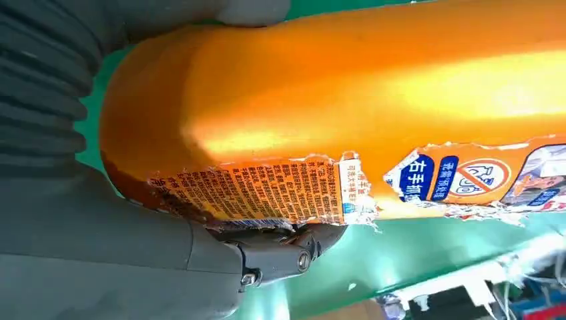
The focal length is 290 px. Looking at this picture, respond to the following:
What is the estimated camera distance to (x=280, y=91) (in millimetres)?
81

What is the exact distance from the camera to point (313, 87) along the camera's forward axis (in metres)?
0.079

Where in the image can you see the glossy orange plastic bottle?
(373, 101)
